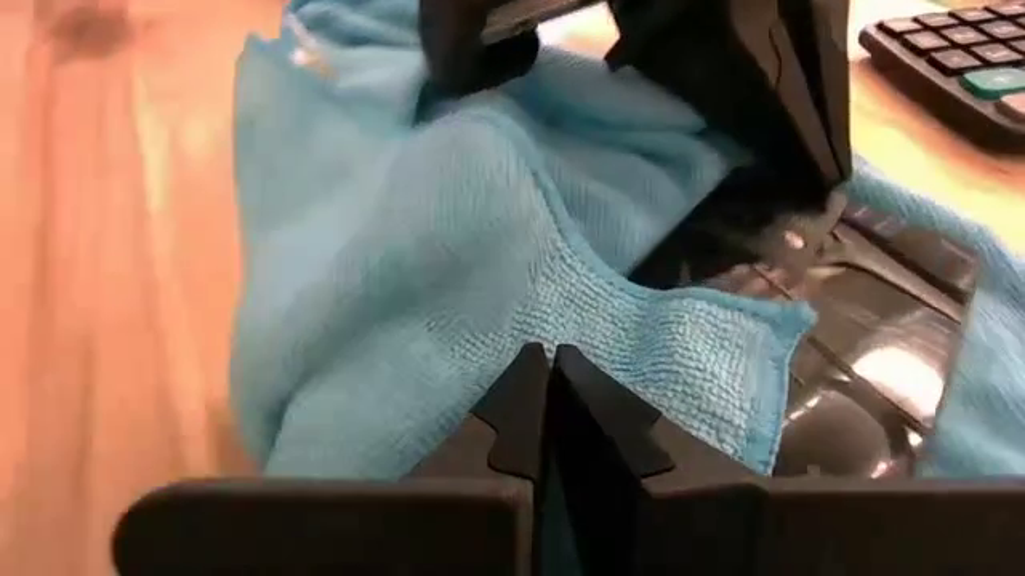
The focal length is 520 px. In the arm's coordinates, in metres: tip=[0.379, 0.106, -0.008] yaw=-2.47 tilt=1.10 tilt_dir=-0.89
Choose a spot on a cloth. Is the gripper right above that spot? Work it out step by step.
Cloth: pixel (657, 360)
Going straight down, the gripper lands at: (559, 381)
Error right in the image ≈ 0.020 m
Error up in the image ≈ 0.002 m
Image right, in the arm's axes = (cos(yaw), sin(yaw)) = (cos(-2.47), sin(-2.47)) = (-0.783, -0.622)
Image up, in the arm's axes = (-sin(yaw), cos(yaw)) = (0.622, -0.783)
Move = error right · image right + error up · image up = 0.020 · (-0.783, -0.622) + 0.002 · (0.622, -0.783) = (-0.014, -0.014) m
Goal = tip + move = (0.379, 0.106) + (-0.014, -0.014) = (0.365, 0.092) m
Length of the move = √((-0.014)² + (-0.014)²) = 0.01980 m
Lined up (within 0.02 m)? 0.01980 < 0.02, so yes
